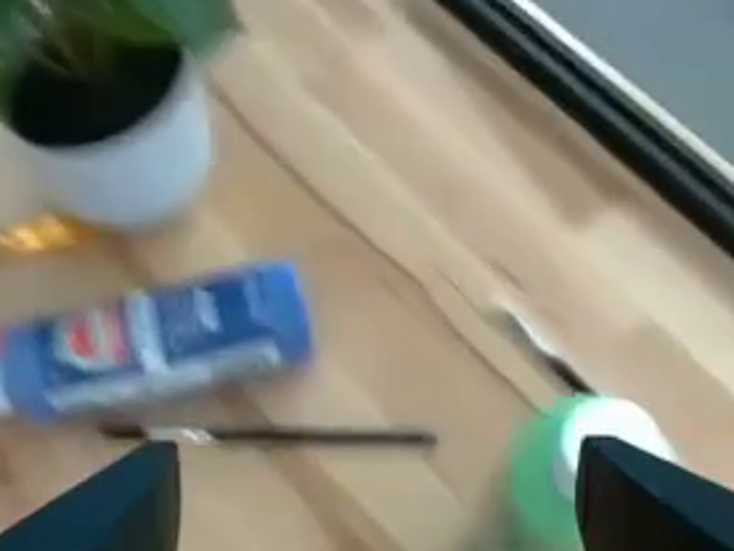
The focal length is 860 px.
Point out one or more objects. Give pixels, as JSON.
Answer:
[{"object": "green paint bottle", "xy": [557, 496]}]

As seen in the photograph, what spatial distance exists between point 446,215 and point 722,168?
13.8cm

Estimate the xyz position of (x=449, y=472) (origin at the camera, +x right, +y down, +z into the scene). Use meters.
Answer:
(0.037, 0.090, 0.391)

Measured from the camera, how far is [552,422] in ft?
0.847

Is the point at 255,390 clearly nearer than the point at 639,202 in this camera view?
Yes

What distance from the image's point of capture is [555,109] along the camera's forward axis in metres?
0.484

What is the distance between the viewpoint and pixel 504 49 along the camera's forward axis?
0.497 metres

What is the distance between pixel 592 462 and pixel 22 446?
35.1 centimetres

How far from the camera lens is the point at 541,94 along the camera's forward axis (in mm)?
489

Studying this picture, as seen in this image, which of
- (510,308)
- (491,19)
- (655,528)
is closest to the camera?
(655,528)

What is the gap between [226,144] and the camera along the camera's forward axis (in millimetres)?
475

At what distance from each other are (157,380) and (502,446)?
15.9 cm

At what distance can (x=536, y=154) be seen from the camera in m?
0.471

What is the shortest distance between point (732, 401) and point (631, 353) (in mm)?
49

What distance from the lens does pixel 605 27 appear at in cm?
165.6

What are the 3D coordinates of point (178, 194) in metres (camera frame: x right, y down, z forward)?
(-0.094, -0.040, 0.432)

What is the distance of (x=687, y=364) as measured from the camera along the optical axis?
0.415m

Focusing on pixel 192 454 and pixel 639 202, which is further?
pixel 639 202
